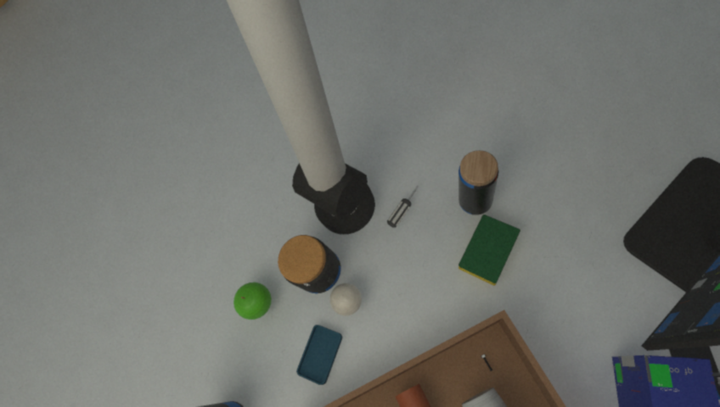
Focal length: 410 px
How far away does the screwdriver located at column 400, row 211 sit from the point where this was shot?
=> 30.1in
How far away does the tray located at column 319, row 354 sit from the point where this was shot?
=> 28.3in
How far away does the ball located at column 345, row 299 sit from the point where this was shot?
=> 27.2in
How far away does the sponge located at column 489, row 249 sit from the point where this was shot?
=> 27.5in
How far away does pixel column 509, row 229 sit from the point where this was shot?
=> 27.6in
